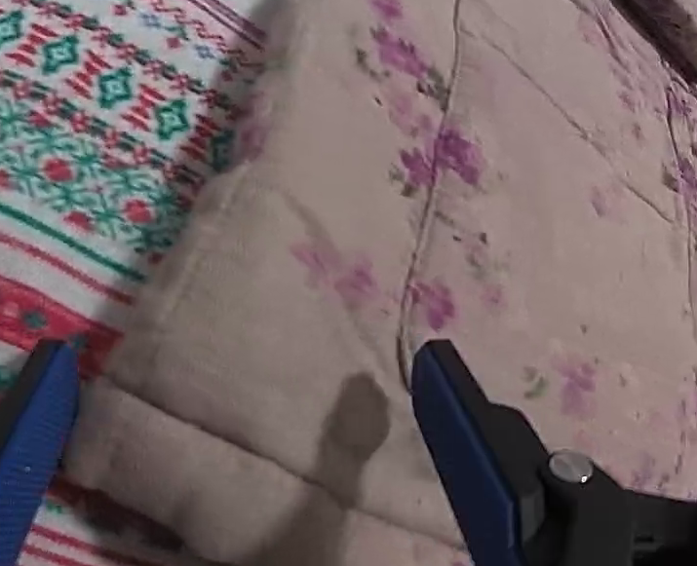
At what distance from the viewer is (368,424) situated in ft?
0.407

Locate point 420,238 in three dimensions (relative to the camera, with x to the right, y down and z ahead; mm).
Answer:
(19, -11, 152)

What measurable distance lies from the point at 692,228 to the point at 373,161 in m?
0.217

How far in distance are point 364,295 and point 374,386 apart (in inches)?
0.80

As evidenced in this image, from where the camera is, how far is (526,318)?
0.563ft

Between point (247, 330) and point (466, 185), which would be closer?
point (247, 330)

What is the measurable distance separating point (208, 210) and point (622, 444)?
0.514ft

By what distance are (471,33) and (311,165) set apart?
4.13 inches

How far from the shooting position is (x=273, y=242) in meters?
0.123

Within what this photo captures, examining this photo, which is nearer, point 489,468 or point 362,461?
point 489,468

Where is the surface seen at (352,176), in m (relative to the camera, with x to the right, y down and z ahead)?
(0.001, -0.026, 0.143)

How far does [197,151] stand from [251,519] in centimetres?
9.6

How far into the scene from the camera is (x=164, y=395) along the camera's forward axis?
10.3 cm

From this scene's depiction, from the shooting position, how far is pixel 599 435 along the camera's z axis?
7.02 inches

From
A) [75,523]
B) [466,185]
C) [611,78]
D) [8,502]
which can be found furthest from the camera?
[611,78]

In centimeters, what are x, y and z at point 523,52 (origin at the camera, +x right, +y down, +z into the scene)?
(7.3, -8.9, 22.0)

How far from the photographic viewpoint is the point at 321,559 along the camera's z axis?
0.112 metres

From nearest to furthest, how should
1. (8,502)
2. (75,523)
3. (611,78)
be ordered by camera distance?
(8,502) < (75,523) < (611,78)

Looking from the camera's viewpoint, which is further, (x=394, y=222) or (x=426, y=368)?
(x=394, y=222)

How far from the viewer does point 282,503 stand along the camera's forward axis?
11.0 centimetres

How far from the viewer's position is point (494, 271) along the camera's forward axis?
0.550ft

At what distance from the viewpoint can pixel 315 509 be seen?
0.113 metres

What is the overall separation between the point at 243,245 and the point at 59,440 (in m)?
0.053
